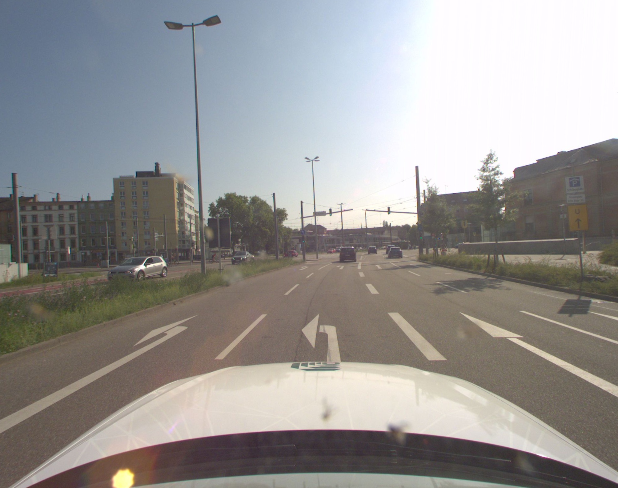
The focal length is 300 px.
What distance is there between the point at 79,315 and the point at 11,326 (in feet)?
3.92

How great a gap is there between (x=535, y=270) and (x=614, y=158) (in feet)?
131

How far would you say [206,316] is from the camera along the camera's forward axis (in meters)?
7.19

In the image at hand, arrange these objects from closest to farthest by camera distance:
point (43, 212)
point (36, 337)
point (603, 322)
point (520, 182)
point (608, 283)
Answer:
point (36, 337), point (603, 322), point (608, 283), point (520, 182), point (43, 212)

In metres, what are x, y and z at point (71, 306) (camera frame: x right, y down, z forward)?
(-5.77, 1.50, 7.30)

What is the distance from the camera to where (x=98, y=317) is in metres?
6.23

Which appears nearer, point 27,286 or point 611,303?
point 611,303

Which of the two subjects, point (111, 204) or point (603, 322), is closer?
point (603, 322)

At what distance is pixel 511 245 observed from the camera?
102 feet

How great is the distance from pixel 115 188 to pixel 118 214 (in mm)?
6996

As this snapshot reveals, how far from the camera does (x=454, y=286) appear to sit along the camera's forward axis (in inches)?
452

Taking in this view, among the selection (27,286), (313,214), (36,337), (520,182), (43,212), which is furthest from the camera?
(43,212)

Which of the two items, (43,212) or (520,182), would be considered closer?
(520,182)

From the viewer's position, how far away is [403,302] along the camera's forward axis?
8403mm

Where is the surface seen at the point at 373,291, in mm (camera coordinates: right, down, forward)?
(2294, 1662, 10564)

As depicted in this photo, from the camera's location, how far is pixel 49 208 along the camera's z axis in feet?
257

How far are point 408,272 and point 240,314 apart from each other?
1280 cm

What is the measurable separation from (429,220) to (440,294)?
1840 centimetres

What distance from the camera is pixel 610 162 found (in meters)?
37.2

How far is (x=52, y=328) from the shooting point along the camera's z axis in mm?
5513

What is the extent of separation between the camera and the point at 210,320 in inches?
264

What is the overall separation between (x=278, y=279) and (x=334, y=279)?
2.91m

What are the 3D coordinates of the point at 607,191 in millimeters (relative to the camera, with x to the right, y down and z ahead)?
(37963, -6578, 37678)
